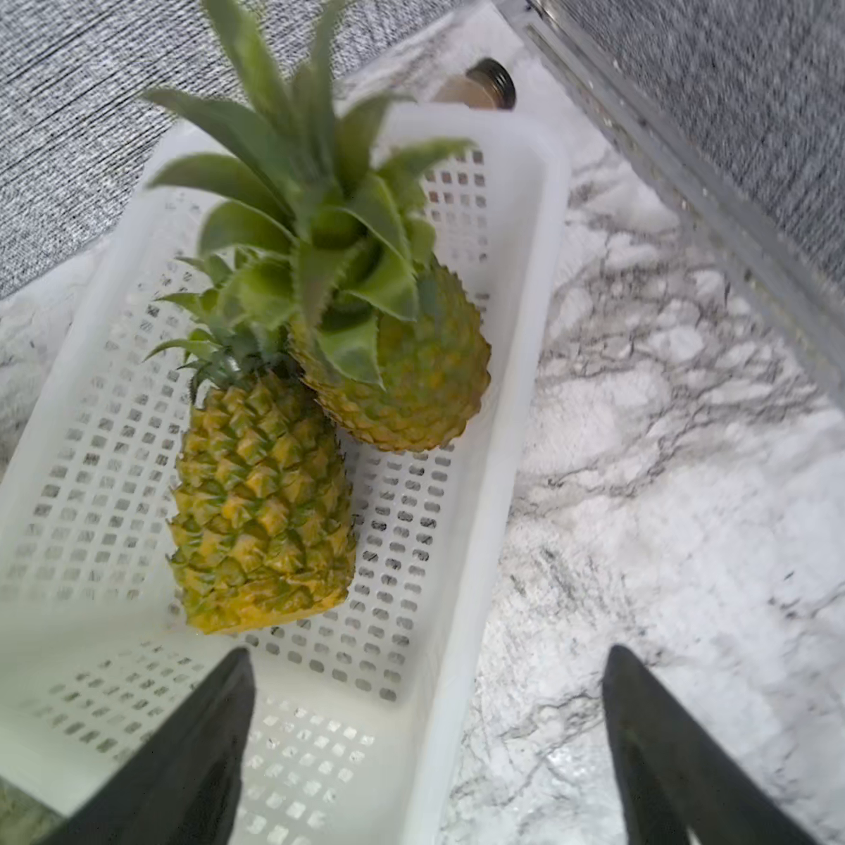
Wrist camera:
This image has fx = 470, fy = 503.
Looking down the gripper's axis, how far ahead of the tips is the pineapple at (260, 529)? Measure in cm. Leave out the unit.
11.7
How far in the gripper's pointing direction does the white perforated basket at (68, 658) lie beyond the fingertips? Measure in cm. Leave out the unit.
10.9
sideways offset the white perforated basket vs gripper
Measure in cm. Leave out the unit. Use signs: + is left.
19.7
How should I move, left or right, to get my gripper in line with the seasoning bottle?
right
how much do we shift the wrist sideways to center the fingers on the pineapple at (260, 529)
Measure in cm. Leave out the unit. Positive means left.
8.3
